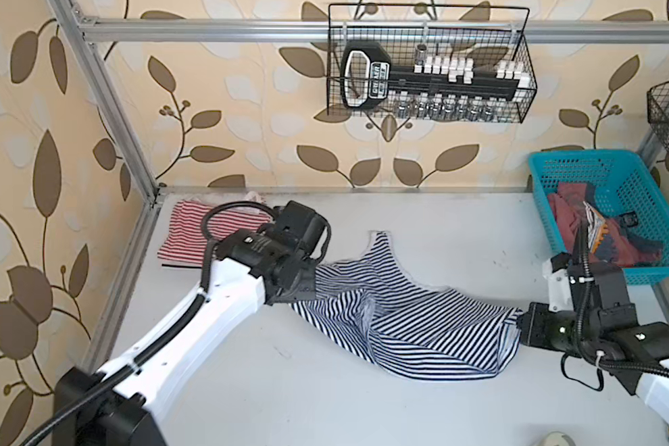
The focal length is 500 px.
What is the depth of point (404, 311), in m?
0.966
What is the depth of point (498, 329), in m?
0.850
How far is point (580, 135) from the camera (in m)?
1.138
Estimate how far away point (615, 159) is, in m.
1.177
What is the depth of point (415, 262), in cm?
109.3
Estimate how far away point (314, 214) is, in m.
0.661
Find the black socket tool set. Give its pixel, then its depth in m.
(434, 87), 0.848 m
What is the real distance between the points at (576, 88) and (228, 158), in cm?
79.3
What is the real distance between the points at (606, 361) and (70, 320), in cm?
91.8
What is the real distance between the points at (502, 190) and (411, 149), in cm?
28.8
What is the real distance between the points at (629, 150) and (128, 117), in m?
1.154
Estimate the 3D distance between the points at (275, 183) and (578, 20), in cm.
74.8
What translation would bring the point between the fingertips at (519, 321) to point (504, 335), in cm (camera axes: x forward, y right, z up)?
1.1, -2.1, -2.5
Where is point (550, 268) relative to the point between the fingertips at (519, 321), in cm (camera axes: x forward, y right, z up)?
-6.5, 2.7, 9.3
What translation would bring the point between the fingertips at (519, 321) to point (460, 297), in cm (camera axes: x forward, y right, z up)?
14.9, -6.7, 2.4
